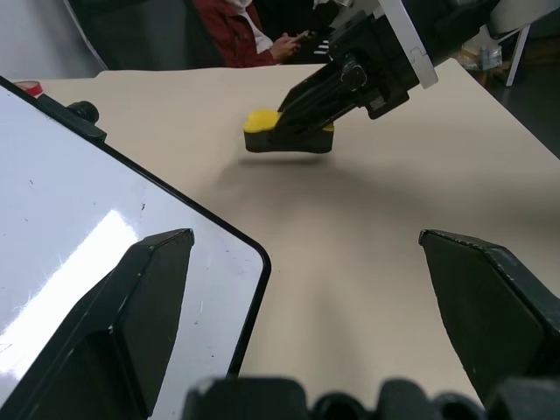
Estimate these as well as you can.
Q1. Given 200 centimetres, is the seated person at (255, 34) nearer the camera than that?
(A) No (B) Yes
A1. B

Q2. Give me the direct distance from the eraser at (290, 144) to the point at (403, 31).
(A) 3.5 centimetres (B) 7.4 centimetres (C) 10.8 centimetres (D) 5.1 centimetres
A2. C

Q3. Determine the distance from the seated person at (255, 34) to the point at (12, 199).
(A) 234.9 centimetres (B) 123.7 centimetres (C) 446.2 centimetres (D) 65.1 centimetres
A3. B

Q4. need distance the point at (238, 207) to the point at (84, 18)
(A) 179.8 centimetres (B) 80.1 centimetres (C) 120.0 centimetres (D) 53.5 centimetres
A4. B

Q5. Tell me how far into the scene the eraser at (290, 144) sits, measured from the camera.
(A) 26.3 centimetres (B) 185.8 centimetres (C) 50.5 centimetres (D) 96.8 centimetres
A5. A

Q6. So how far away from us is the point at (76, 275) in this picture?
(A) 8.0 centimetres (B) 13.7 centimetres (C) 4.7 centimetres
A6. B

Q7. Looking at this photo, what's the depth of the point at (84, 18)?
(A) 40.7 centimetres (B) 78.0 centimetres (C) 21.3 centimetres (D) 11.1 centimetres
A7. B

